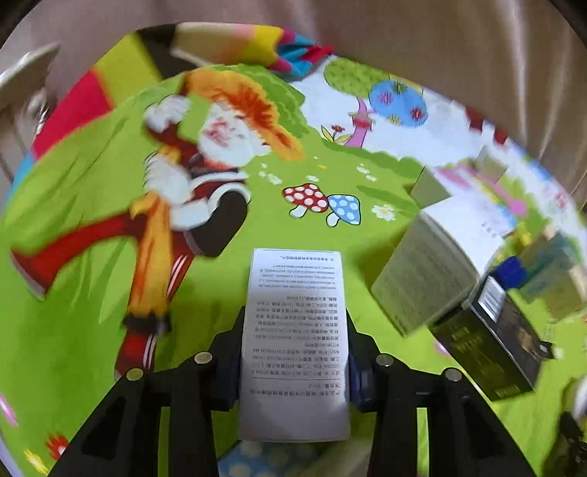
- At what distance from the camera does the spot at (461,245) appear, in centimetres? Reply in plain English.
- The camera sees the spot at (461,245) at a depth of 7.8 centimetres.
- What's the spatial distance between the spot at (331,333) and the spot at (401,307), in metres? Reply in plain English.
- The distance separating the spot at (331,333) and the spot at (401,307) is roughly 0.053 metres.
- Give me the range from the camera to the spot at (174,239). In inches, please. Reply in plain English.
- From the viewpoint of this photo, the spot at (174,239) is 5.3 inches away.
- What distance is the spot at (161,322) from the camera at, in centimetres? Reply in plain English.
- Seen from the camera, the spot at (161,322) lies at a depth of 11.2 centimetres.
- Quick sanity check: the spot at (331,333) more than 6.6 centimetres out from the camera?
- yes
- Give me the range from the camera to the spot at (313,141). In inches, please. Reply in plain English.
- The depth of the spot at (313,141) is 9.6 inches.
